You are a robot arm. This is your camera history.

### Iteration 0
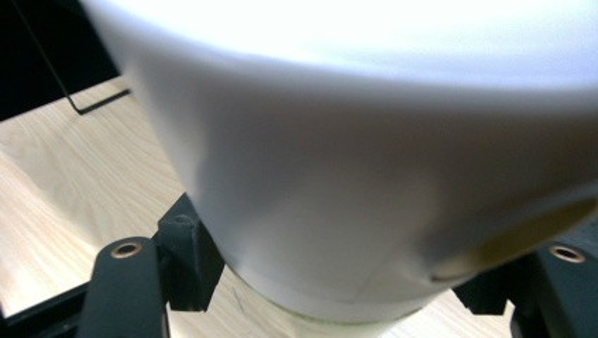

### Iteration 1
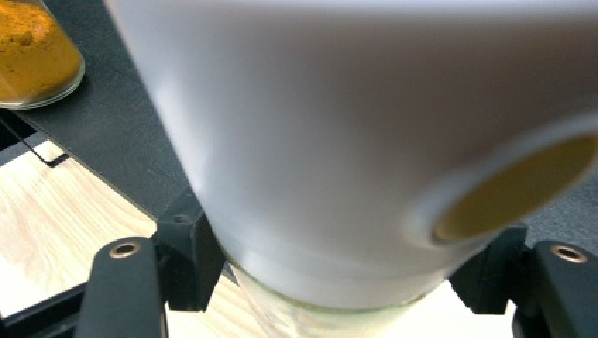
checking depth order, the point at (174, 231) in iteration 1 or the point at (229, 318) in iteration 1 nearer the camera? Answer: the point at (174, 231) in iteration 1
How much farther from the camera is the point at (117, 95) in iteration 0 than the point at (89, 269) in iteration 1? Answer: 0.170m
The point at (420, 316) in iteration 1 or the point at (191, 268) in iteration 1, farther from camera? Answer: the point at (420, 316) in iteration 1
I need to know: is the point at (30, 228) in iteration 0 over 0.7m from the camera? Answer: no
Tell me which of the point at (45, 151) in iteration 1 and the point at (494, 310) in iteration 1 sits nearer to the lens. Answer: the point at (494, 310) in iteration 1
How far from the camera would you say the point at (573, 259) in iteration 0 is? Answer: 0.062m
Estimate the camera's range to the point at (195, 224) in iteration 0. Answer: 0.074m
